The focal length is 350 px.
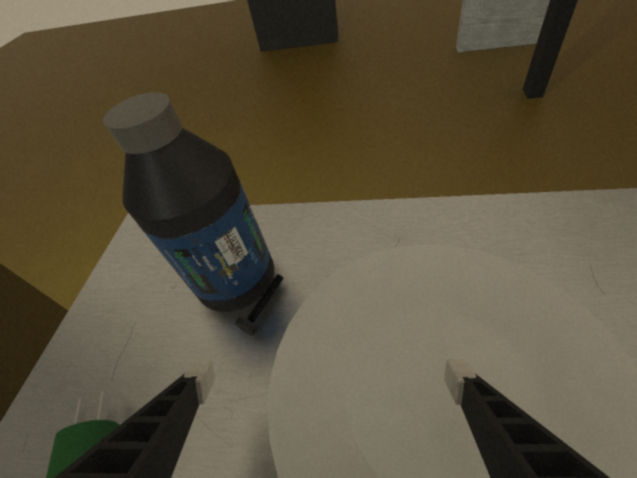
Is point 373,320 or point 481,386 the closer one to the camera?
point 481,386

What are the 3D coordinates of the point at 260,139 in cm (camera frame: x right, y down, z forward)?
(-34.1, -57.9, 201.9)

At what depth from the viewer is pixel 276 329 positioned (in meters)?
0.222

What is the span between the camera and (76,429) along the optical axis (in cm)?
17.3

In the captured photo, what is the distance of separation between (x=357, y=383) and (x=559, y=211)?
191mm

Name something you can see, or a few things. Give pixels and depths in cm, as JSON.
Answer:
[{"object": "bolt", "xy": [247, 323], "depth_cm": 21.2}, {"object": "bottle", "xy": [190, 204], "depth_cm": 16.6}, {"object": "plug", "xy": [80, 435], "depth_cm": 17.1}]

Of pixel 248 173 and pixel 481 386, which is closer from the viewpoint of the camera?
pixel 481 386

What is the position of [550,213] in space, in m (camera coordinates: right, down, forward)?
(0.167, -0.018, 0.248)

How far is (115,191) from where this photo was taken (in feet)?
6.240

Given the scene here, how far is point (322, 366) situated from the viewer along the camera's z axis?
191mm

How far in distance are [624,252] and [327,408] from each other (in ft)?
0.688

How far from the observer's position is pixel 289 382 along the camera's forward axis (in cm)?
18.1

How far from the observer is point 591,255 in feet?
0.727

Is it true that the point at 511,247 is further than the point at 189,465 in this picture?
Yes

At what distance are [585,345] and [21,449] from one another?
0.311m

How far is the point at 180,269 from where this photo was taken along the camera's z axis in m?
0.201

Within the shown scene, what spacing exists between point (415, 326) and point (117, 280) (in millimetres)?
224

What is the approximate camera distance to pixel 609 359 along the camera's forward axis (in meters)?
0.165
